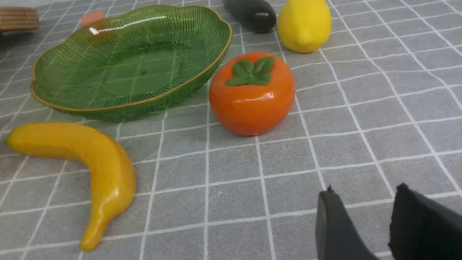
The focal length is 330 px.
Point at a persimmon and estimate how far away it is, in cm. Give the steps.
Location: (251, 94)
Endpoints: (215, 116), (291, 71)
Size in pixels = sqrt((291 - 215)^2 + (116 - 71)^2) = 88 px
Physical size ≈ 8.2 cm
Distance from the camera = focal length * physical size / size in pixels = 330 * 8.2 / 88 = 30.7 cm
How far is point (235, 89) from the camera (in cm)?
28.7
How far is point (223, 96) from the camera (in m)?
0.290
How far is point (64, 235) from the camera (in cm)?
26.6
